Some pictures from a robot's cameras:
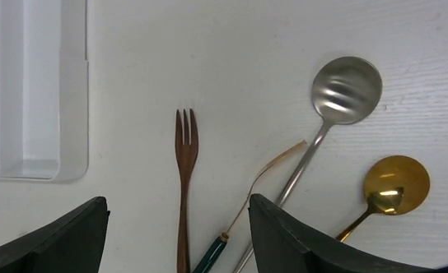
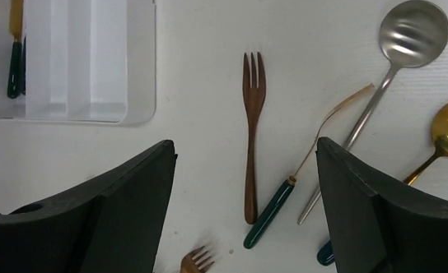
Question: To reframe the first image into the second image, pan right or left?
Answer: left

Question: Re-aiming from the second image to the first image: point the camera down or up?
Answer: up

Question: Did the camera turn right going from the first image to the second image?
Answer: no

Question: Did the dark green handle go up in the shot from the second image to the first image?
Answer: no

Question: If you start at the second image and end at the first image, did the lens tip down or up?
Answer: up

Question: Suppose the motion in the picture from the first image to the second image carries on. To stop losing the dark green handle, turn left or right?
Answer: right

